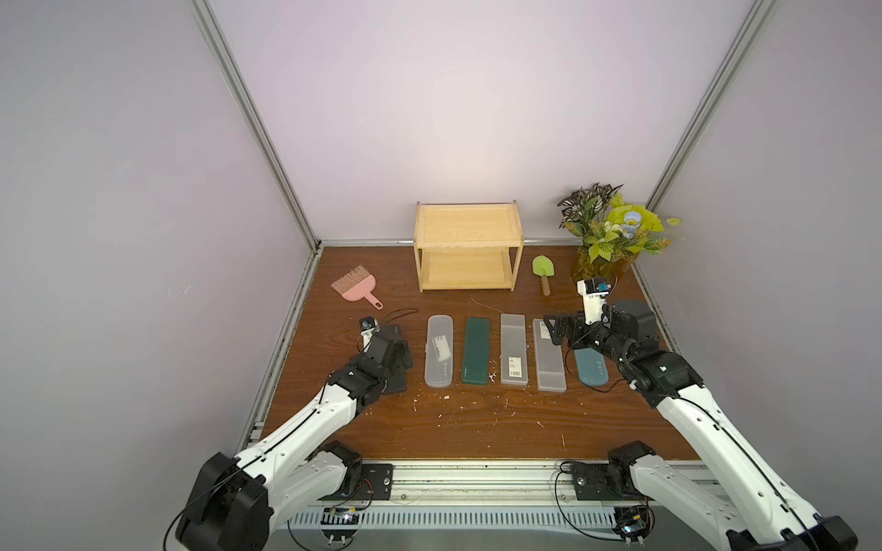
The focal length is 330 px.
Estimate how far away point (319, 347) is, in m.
0.983
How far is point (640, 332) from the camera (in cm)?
53.8
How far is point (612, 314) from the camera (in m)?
0.576
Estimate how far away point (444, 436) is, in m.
0.819
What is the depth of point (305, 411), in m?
0.521
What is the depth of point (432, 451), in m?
0.795
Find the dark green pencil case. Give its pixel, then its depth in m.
(475, 366), 0.904 m
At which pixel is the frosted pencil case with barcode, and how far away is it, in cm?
(513, 326), 98.8 cm
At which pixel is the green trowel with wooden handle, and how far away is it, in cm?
(543, 267), 115.7 cm
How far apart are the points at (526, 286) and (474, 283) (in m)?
0.172
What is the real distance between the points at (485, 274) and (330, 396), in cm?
66.8
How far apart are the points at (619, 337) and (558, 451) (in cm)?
38.3
